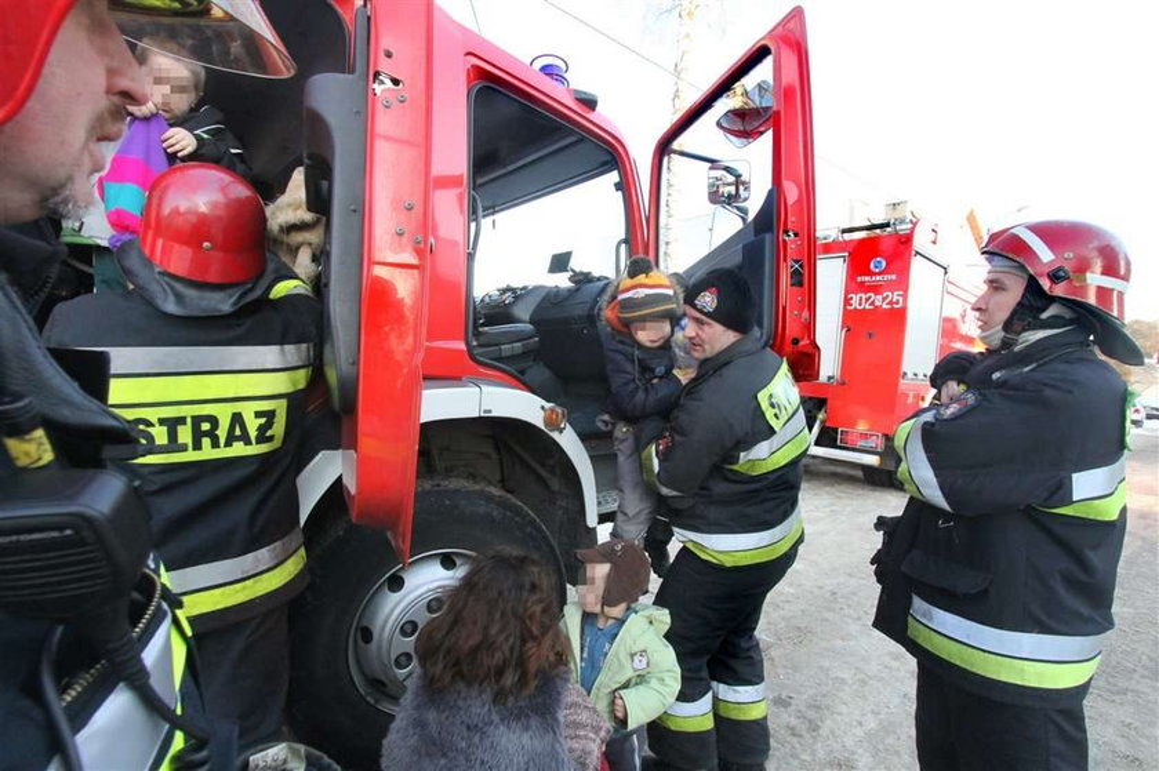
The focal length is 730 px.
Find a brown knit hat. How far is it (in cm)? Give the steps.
Position in the image: (621, 570)
Opposite edges: (602, 544), (639, 597)
Apparent span = √((639 − 602)² + (597 − 544)²) = 65 px
Physical span ≈ 18.2 cm
Depth = focal length × physical span / apparent span = 730 × 18.2 / 65 = 204.4 cm
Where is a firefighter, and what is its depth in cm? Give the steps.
Position in the image: (214, 419)
Opposite edges: (181, 167), (255, 742)
Apparent span = √((255 − 181)² + (742 − 167)²) = 580 px
Physical span ≈ 127.8 cm
Depth = focal length × physical span / apparent span = 730 × 127.8 / 580 = 160.9 cm
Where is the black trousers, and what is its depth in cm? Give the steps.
Position in the image: (247, 675)
Opposite edges: (247, 618), (247, 748)
Apparent span = 748 − 618 = 130 px
Physical span ≈ 30.4 cm
Depth = focal length × physical span / apparent span = 730 × 30.4 / 130 = 170.7 cm
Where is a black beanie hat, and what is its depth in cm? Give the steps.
Position in the image: (723, 299)
Opposite edges: (693, 282), (754, 322)
Apparent span = √((754 − 693)² + (322 − 282)²) = 73 px
Physical span ≈ 23.1 cm
Depth = focal length × physical span / apparent span = 730 × 23.1 / 73 = 231.0 cm
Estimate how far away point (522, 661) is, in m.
1.52
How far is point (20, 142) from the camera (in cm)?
84.5
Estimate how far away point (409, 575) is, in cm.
211.7
